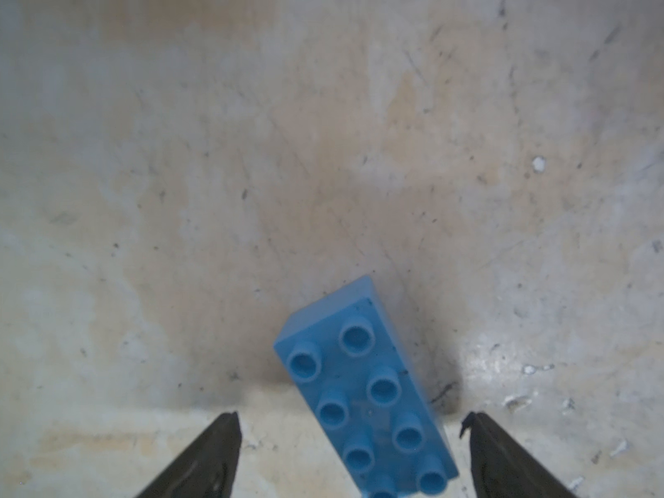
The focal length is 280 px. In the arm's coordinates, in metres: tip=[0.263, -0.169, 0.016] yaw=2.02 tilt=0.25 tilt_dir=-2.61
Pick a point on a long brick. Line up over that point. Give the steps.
Long brick: at (367, 401)
Spot straight below the gripper: (342, 418)
Error right in the picture ≈ 0.008 m
Error up in the picture ≈ 0.016 m
Picture right, in the arm's axes = (cos(yaw), sin(yaw)) = (cos(2.02), sin(2.02)) = (-0.434, 0.901)
Picture up, in the arm's axes = (-sin(yaw), cos(yaw)) = (-0.901, -0.434)
Move = error right · picture right + error up · picture up = 0.008 · (-0.434, 0.901) + 0.016 · (-0.901, -0.434) = (-0.018, 0.000) m
Target = tip + move = (0.263, -0.169) + (-0.018, 0.000) = (0.245, -0.169) m
Length of the move = √((-0.018)² + 0.000²) = 0.018 m
Already lined up (within 0.02 m)? 0.018 < 0.02, so yes
